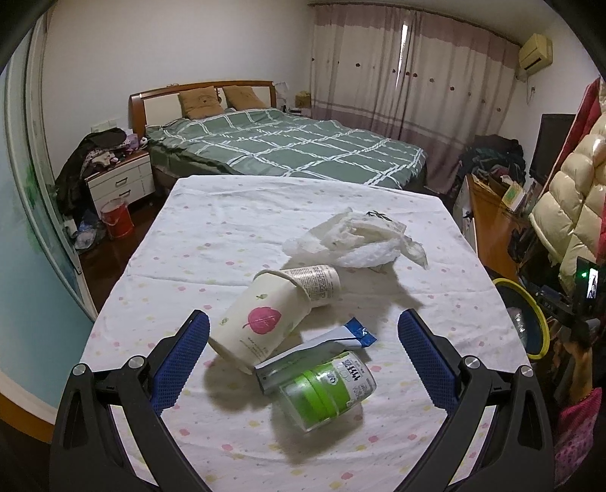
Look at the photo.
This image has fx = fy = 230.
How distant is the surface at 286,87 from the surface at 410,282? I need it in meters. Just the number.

3.41

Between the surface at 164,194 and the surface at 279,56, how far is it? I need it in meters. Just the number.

2.44

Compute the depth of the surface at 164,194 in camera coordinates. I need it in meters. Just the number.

1.69

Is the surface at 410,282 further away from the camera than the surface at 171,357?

Yep.

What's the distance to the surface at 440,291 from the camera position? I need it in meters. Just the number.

0.30

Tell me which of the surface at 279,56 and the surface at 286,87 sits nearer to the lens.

surface at 279,56

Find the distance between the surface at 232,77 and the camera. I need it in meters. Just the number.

2.09

